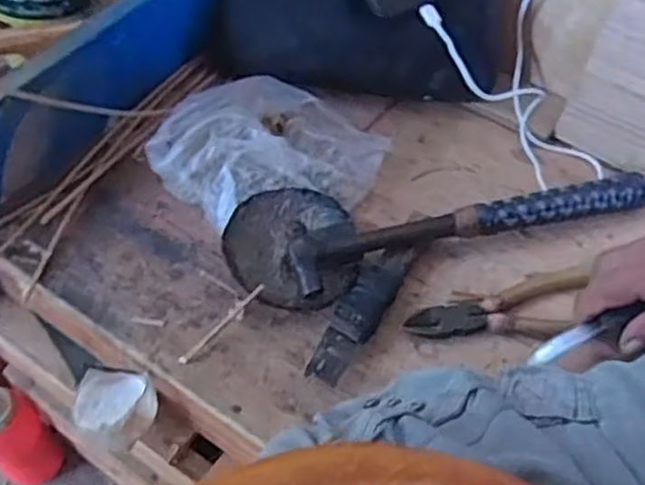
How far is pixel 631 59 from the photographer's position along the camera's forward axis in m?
0.561

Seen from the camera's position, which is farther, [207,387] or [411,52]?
[411,52]

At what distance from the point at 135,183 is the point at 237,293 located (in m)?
0.136

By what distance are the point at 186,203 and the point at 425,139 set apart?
21.1 centimetres

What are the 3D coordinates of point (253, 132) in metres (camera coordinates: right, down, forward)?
(-0.050, -0.080, 0.526)

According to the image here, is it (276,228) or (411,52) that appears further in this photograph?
(411,52)

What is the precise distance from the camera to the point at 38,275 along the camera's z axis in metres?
0.503

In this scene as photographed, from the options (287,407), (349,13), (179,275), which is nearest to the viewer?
(287,407)

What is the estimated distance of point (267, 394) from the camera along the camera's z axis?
460mm

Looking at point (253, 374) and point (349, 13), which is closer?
point (253, 374)

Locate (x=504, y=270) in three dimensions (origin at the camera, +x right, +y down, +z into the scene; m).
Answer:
(0.136, 0.021, 0.533)

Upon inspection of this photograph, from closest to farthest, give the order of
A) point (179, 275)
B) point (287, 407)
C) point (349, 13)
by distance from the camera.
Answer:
1. point (287, 407)
2. point (179, 275)
3. point (349, 13)

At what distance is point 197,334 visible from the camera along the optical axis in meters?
0.479

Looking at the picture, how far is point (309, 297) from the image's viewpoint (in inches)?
18.95

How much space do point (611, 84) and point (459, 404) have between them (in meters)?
0.338

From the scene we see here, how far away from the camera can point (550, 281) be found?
0.515 meters

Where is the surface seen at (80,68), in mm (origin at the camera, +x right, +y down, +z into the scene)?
(-180, -129, 541)

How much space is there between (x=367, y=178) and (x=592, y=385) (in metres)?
0.255

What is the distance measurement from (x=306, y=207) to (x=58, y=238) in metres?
0.179

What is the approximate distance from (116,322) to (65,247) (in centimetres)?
7.5

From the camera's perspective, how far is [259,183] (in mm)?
537

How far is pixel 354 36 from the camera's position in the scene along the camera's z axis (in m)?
0.569

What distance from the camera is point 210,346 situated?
47.7 centimetres
